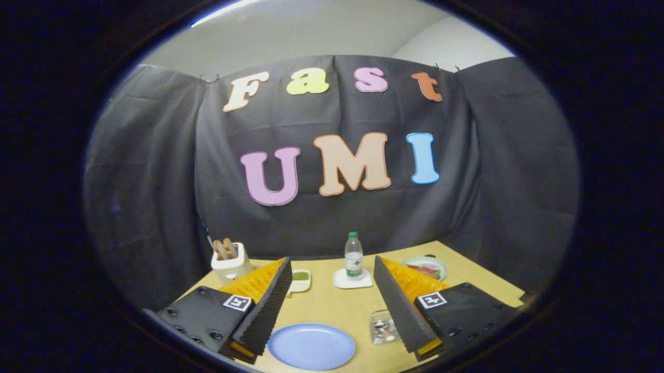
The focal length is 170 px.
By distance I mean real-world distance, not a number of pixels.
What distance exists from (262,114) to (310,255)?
2.818 feet

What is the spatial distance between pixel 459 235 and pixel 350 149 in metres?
0.863

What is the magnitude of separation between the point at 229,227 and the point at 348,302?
724 millimetres

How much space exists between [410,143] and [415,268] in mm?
657

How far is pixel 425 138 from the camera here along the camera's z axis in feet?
2.481

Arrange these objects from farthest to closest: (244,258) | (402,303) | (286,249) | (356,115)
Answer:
(286,249) → (356,115) → (244,258) → (402,303)

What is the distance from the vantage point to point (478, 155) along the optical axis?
28.27 inches

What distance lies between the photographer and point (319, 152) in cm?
75.0

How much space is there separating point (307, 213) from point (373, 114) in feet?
2.088

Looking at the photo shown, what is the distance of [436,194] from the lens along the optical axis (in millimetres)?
784

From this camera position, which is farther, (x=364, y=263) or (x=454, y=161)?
(x=454, y=161)

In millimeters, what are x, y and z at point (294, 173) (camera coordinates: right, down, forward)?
(-186, -105, 756)

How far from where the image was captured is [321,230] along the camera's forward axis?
31.25 inches

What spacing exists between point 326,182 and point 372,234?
0.370m

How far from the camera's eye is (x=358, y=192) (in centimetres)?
78.0

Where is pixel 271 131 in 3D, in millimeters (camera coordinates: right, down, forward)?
(-308, -343, 727)

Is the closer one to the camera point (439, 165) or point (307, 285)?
point (307, 285)

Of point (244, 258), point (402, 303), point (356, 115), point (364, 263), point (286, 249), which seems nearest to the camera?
point (402, 303)

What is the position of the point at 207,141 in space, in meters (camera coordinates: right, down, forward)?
(-0.717, -0.335, 0.704)

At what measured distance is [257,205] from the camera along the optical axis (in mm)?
767

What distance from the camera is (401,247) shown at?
809 millimetres

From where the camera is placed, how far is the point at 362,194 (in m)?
0.782

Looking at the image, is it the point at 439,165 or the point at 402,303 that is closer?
the point at 402,303
